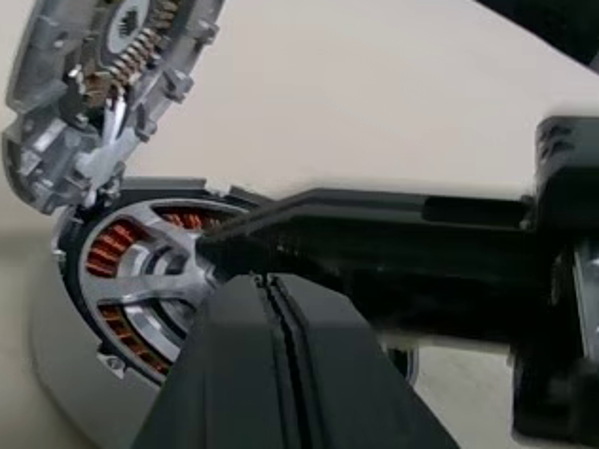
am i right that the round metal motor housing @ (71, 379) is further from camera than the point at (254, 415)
yes
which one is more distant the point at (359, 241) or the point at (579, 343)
the point at (359, 241)
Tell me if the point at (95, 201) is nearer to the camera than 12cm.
no
